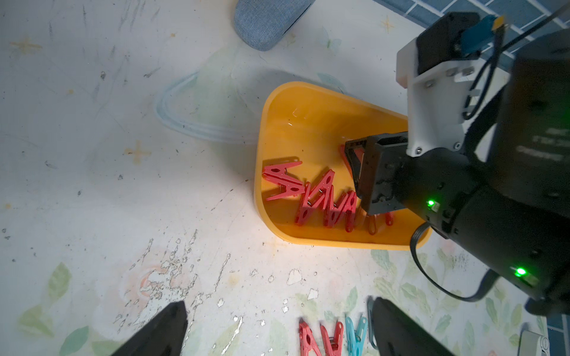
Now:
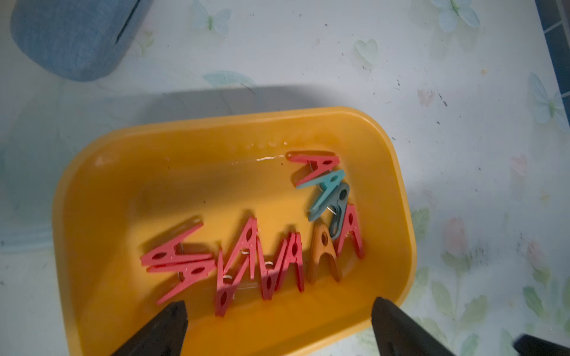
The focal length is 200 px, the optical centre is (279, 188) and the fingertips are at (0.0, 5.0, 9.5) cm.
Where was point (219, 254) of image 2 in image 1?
[308, 185]
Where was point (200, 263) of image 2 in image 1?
[296, 185]
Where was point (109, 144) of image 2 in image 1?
[293, 87]
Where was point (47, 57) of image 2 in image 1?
[251, 29]
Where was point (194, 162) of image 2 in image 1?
[304, 122]
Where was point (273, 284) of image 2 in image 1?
[335, 218]
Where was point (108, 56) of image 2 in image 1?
[277, 40]
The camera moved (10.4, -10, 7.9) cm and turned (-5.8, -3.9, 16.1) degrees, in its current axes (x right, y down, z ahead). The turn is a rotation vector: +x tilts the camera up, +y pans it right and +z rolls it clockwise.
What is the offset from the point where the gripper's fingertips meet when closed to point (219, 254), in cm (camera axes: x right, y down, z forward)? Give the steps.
Same point in image 1: (308, 185)
Lens distortion: small
With the camera's turn undone = (308, 185) rotated by (5.8, 3.9, -16.1) degrees = (317, 155)
Shift in y = 155 - 254 = -99 px
Pixels from centre = 155 - 188 = -33 px
Depth = (focal length * move down - pixels from centre * move ahead) / shift = (200 * (-10) - (-33) * 7.9) / (-99) = (-2000 - (-260.7)) / (-99) = -1739.3 / (-99) = 17.6 cm
Right of the camera ≈ -5.2 cm
Down from the camera ≈ 5.4 cm
Offset = (right, down, depth) - fingertips = (-5.2, 5.4, 17.6) - (0.0, 5.0, 9.5) = (-5.2, 0.4, 8.1) cm
Is that point where the fingertips would close? no
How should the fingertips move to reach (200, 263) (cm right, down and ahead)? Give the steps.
Same point in image 1: (296, 185)
Lens distortion: small
With the camera's turn undone = (296, 185) rotated by (5.8, 3.9, -16.1) degrees = (305, 158)
Shift in x = 305 - 200 = 105 px
Pixels from centre = 305 - 279 = 26 px
Depth = (focal length * move right - pixels from centre * move ahead) / shift = (200 * 10.4 - 26 * 7.9) / 105 = (2080 - 205.4) / 105 = 1874.6 / 105 = 17.9 cm
Right of the camera ≈ -7.1 cm
Down from the camera ≈ 6.3 cm
Offset = (right, down, depth) - fingertips = (-7.1, 6.3, 17.9) - (0.0, 5.0, 9.5) = (-7.1, 1.3, 8.4) cm
Is that point where the fingertips would close? no
